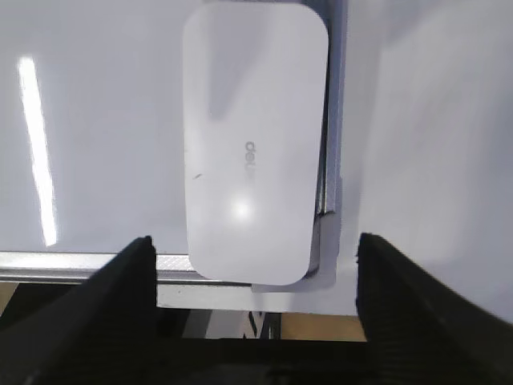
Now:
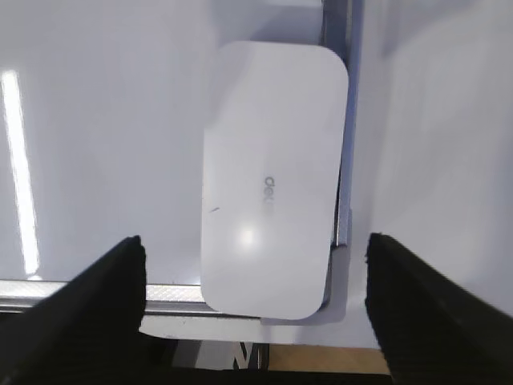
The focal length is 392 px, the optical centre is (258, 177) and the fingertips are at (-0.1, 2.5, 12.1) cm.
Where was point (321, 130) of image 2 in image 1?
[300, 93]
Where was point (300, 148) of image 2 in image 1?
[280, 113]
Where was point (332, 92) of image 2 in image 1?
[310, 51]
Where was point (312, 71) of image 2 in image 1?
[289, 30]
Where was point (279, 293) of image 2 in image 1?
[266, 260]
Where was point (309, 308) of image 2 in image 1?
[296, 273]
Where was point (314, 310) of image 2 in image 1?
[300, 276]
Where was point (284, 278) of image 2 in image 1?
[271, 245]
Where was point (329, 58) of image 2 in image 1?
[306, 15]
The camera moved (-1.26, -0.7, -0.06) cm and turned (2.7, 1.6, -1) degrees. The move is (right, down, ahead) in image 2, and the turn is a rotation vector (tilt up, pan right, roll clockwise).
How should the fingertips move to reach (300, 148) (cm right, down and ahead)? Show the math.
Same point in image 1: (280, 113)
Lens distortion: small
Corrected for the turn = (280, 113) rotated by (-2.7, -1.6, 1) degrees = (270, 132)
Disparity in x = 270 − 300 = -30 px
Pixels from centre = 270 − 258 = 12 px
Depth = (focal length × move right − pixels from centre × move ahead) ÷ disparity = (392 × (-1.26) − 12 × (-0.06)) ÷ (-30) = (-493.92 − (-0.72)) ÷ (-30) = -493.2 ÷ (-30) = 16.4 cm
Right of the camera = (x − centre x) × depth ÷ focal length = (300 − 258) × 16.4 ÷ 392 = 1.8 cm
Down from the camera = (y − centre y) × depth ÷ focal length = (148 − 177) × 16.4 ÷ 392 = -1.2 cm
Offset = (right, down, depth) − fingertips = (1.8, -1.2, 16.4) − (-0.1, 2.5, 12.1) = (1.9, -3.7, 4.3) cm
Would closing now pinch that exact spot? no
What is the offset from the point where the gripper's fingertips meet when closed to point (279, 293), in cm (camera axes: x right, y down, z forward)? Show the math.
Same point in image 1: (266, 260)
Lens distortion: small
Corrected for the turn = (266, 260) rotated by (-2.7, -1.6, 1) degrees = (253, 280)
Disparity in x = 253 − 279 = -26 px
Pixels from centre = 253 − 258 = -5 px
Depth = (focal length × move right − pixels from centre × move ahead) ÷ disparity = (392 × (-1.26) − (-5) × (-0.06)) ÷ (-26) = (-493.92 − 0.3) ÷ (-26) = -494.22 ÷ (-26) = 19.0 cm
Right of the camera = (x − centre x) × depth ÷ focal length = (279 − 258) × 19.0 ÷ 392 = 1.0 cm
Down from the camera = (y − centre y) × depth ÷ focal length = (293 − 177) × 19.0 ÷ 392 = 5.6 cm
Offset = (right, down, depth) − fingertips = (1.0, 5.6, 19.0) − (-0.1, 2.5, 12.1) = (1.1, 3.1, 6.9) cm
Would closing now pinch that exact spot? no
